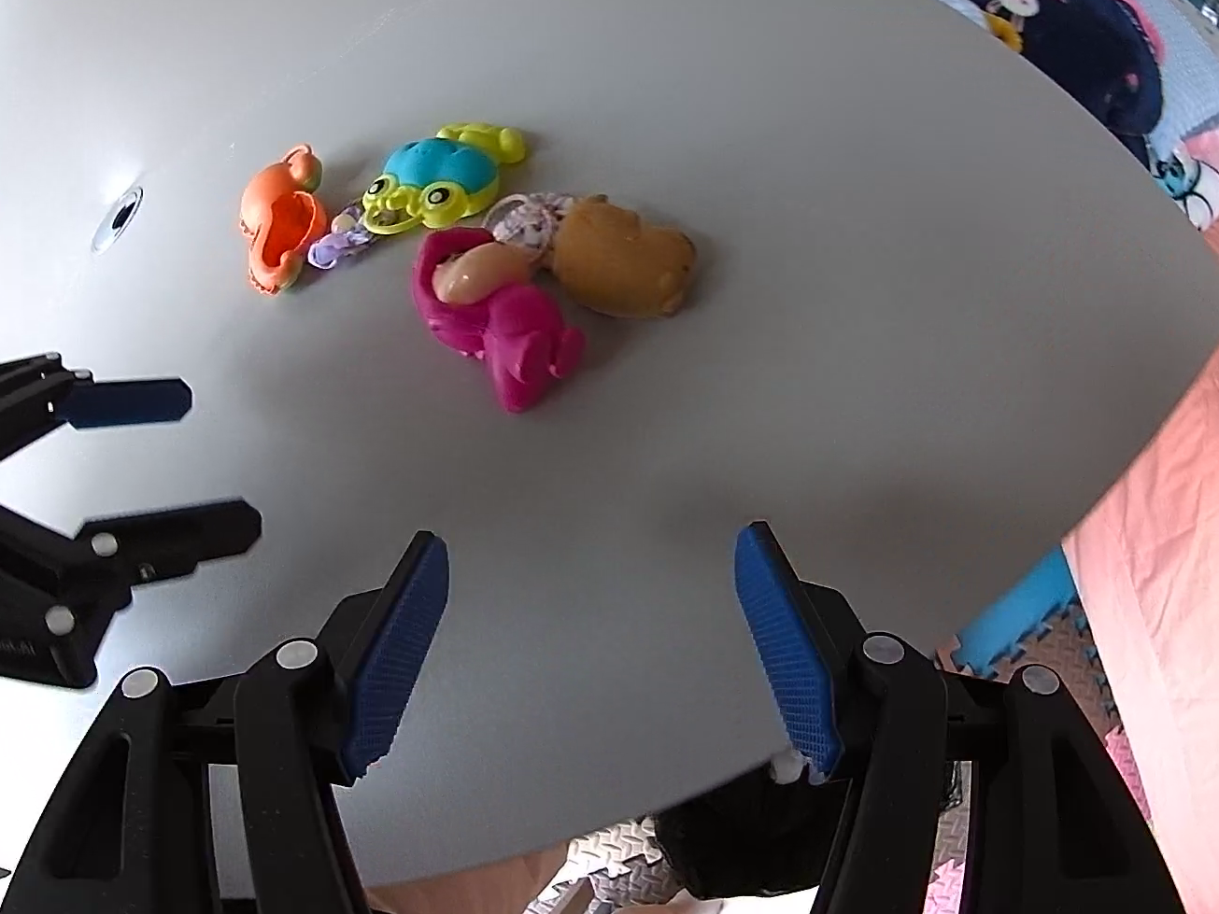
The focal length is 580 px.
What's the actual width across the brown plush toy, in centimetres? 3 centimeters
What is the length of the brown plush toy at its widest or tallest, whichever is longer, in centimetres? 5 centimeters
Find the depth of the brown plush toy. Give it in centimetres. 17 centimeters
